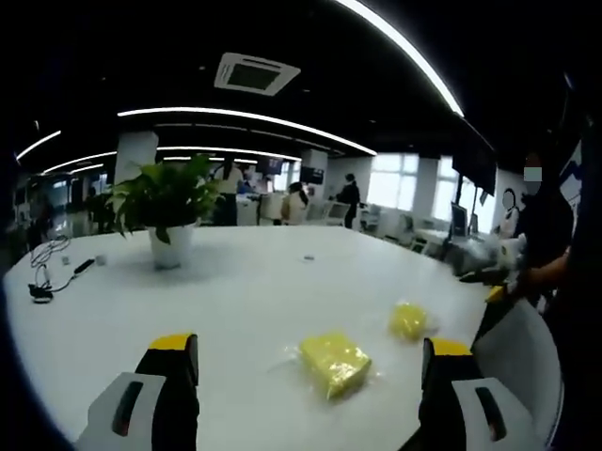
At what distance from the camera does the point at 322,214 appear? 10.5 ft.
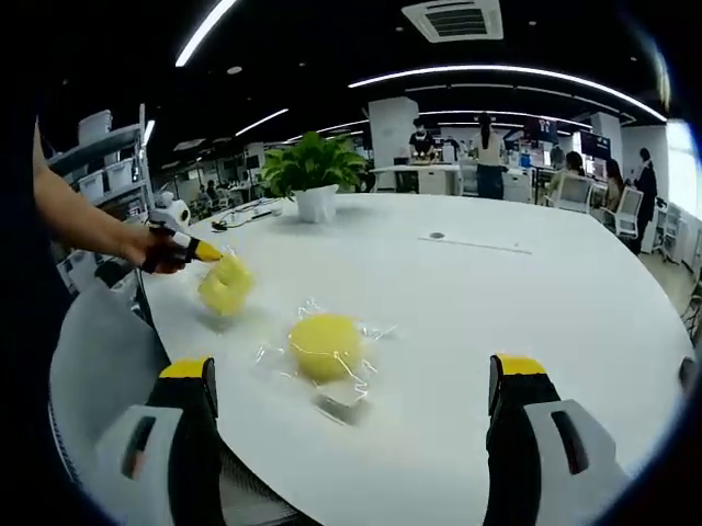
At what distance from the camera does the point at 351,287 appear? 1.3 ft.
